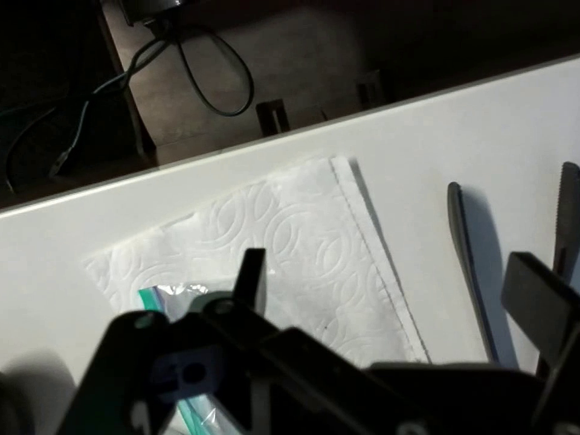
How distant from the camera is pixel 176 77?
1122 millimetres

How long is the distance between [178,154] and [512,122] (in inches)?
39.44

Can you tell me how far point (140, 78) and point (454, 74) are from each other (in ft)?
2.572

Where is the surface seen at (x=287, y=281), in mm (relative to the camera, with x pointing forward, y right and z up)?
(301, -2, -44)

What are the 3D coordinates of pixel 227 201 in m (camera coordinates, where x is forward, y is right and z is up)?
(0.283, -0.040, 0.010)

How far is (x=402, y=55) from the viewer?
108.7cm

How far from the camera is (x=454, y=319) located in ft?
1.012

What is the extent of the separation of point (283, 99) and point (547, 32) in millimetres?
656

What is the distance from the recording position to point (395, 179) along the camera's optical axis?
0.281 metres

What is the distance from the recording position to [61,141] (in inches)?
46.13

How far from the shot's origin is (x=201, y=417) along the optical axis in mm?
309

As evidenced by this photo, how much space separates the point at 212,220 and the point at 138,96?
0.967 m

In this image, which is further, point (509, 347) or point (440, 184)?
point (509, 347)

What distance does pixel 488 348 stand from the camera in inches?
12.07

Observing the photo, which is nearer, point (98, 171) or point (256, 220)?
point (256, 220)

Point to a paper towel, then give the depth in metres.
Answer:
[327,283], 0.301 metres

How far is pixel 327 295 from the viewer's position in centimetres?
30.4

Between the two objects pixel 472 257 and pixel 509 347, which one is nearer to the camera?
pixel 472 257
